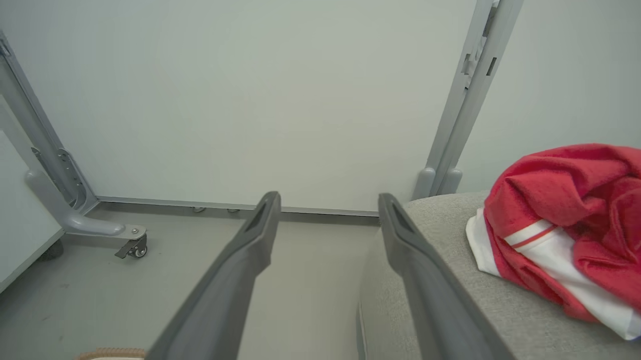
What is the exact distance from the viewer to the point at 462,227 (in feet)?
0.986

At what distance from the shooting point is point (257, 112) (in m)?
0.559

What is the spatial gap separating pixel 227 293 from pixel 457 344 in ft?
0.185

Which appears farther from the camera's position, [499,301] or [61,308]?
[61,308]

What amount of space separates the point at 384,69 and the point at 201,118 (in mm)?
425

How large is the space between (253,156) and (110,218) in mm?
541

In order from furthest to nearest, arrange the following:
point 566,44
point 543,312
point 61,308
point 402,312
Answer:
point 61,308
point 566,44
point 402,312
point 543,312

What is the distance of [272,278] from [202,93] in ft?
1.531

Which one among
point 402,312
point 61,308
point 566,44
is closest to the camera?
point 402,312

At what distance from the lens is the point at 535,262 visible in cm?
20.7

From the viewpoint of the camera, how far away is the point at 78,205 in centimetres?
67.3

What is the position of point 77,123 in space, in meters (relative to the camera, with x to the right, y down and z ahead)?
(-0.601, -0.141, 0.583)

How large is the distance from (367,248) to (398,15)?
0.563 metres

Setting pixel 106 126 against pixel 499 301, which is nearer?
pixel 499 301

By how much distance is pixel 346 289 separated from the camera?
594 mm

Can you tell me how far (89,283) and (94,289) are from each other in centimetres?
2.8

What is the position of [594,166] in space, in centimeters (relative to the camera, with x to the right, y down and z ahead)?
(22.3, -1.1, 18.9)

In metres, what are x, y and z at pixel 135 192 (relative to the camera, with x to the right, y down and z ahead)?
(-0.539, 0.038, 0.704)

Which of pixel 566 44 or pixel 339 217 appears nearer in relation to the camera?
pixel 566 44

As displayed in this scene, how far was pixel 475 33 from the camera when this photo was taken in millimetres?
460

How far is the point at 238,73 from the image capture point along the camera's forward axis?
0.511 m

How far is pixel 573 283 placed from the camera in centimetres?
19.1

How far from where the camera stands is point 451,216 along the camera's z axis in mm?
320
